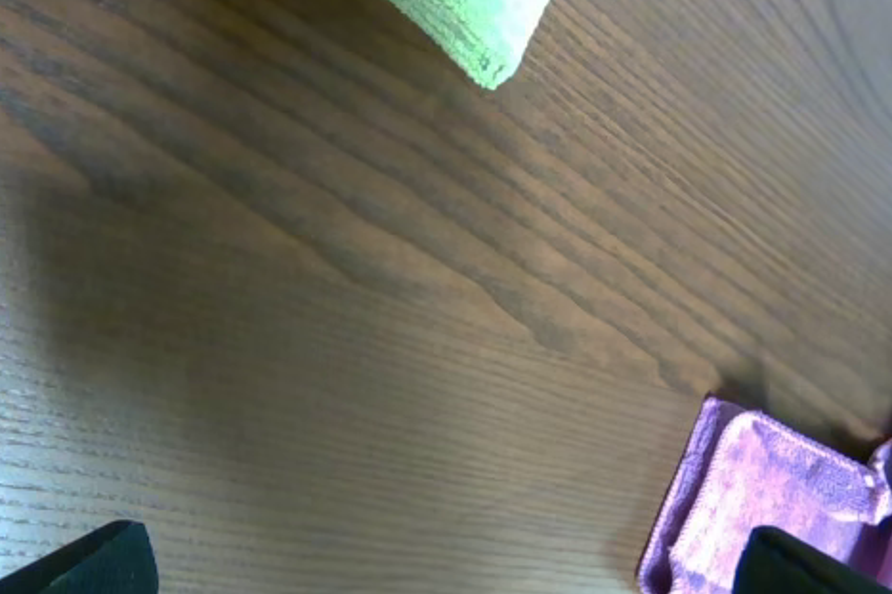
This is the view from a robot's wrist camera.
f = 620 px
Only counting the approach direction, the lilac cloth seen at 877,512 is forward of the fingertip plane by 0.23 m.
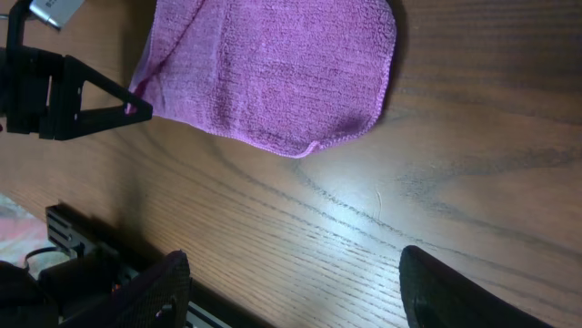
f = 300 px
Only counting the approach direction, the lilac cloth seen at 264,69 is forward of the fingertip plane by 0.17 m.
